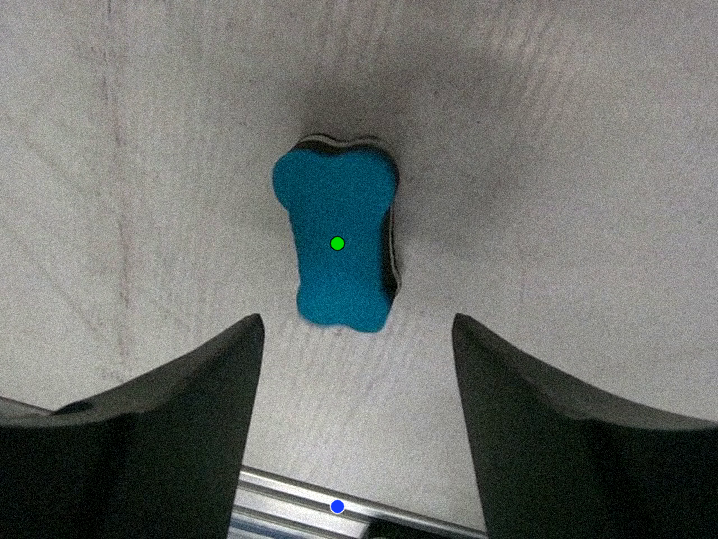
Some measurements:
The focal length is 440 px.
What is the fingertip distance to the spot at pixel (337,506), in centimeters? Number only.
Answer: 18.2
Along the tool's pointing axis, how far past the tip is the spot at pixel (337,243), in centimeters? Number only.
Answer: 2.8
